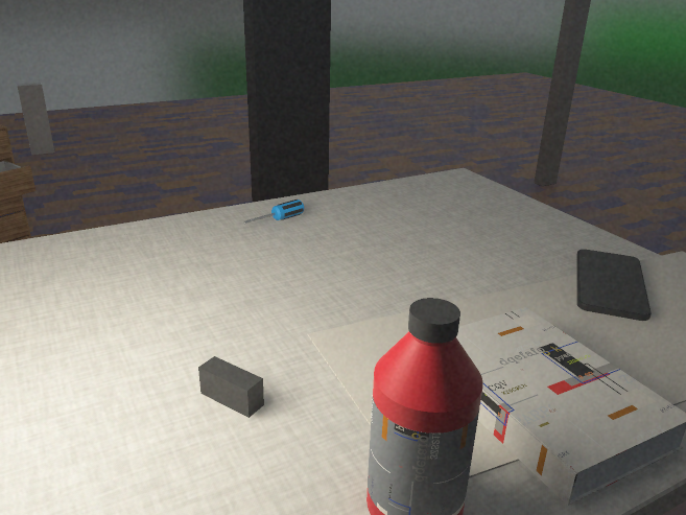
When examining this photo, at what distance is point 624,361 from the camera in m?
0.59

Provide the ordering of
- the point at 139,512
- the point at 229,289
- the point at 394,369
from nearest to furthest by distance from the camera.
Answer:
the point at 394,369 → the point at 139,512 → the point at 229,289

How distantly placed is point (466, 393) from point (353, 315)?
303 mm

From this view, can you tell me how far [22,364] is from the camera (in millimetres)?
562

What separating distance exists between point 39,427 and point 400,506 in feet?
0.98

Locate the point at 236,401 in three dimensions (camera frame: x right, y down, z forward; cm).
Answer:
(-8.9, 12.0, 50.6)

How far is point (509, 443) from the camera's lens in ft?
1.56

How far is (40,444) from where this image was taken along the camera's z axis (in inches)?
18.56

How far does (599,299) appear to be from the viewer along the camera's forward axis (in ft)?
2.22

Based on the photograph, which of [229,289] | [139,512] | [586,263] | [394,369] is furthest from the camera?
[586,263]

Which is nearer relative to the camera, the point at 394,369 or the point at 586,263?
the point at 394,369

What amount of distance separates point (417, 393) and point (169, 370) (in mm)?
291

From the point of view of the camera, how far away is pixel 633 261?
30.17 inches

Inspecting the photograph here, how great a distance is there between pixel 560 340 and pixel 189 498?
350 millimetres

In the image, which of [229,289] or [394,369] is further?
[229,289]

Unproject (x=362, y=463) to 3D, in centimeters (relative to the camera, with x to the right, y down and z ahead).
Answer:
(1.5, 15.7, 46.2)

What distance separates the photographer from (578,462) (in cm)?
42.4

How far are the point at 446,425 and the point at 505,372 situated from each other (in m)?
0.18

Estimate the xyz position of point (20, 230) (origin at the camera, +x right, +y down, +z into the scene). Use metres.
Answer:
(-1.166, -0.098, 2.184)

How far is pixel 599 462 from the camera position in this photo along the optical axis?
0.42 metres

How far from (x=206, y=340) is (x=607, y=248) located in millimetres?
552

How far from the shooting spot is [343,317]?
0.65 meters
